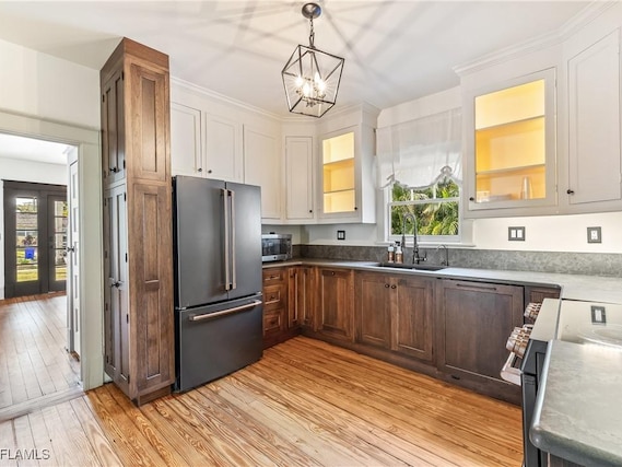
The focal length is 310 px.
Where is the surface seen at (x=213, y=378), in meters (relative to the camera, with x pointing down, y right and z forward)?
(1.23, -0.82, 2.63)

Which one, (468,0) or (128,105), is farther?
(128,105)

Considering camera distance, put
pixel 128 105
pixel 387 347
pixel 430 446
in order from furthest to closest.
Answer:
pixel 387 347
pixel 128 105
pixel 430 446

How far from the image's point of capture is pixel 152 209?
2336 mm

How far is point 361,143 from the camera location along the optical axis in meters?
3.38

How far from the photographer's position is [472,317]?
232 centimetres

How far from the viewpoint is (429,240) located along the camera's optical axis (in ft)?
10.4

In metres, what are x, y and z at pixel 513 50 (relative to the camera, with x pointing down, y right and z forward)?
(-1.38, 1.53, 2.26)

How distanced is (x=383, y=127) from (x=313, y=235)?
1660 millimetres

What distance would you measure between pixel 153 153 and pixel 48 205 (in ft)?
19.3

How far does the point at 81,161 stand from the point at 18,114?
1.50 ft

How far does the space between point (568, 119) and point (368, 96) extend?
1.77 m

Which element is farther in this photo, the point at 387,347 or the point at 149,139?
the point at 387,347

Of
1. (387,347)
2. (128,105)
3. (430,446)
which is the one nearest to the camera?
(430,446)

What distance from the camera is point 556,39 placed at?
2071mm

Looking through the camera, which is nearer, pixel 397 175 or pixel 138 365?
pixel 138 365

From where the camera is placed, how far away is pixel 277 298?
3.39 metres

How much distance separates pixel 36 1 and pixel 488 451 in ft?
12.2

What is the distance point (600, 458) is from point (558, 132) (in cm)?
236

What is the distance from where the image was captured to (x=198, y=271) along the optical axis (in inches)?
100

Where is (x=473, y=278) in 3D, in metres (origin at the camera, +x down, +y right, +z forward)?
(0.34, 1.25, 2.29)

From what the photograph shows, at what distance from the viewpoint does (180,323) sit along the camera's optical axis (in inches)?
96.5

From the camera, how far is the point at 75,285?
3.11 meters
